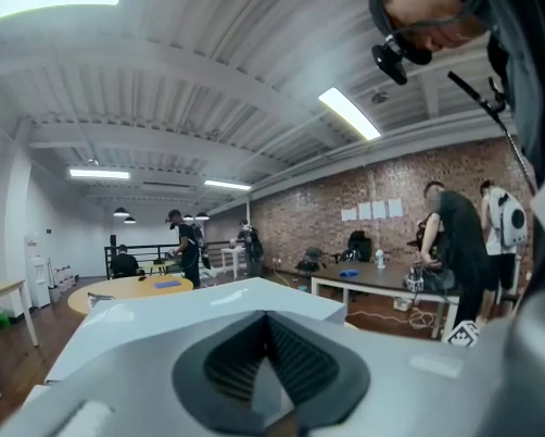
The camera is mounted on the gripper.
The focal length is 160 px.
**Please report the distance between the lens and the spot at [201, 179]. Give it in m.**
4.42 meters or so.

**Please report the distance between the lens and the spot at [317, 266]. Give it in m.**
3.28 meters or so.

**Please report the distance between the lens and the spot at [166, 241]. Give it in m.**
4.37 meters or so.

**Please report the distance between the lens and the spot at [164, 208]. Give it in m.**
4.41 meters or so.

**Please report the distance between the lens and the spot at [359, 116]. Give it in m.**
1.53 meters or so.

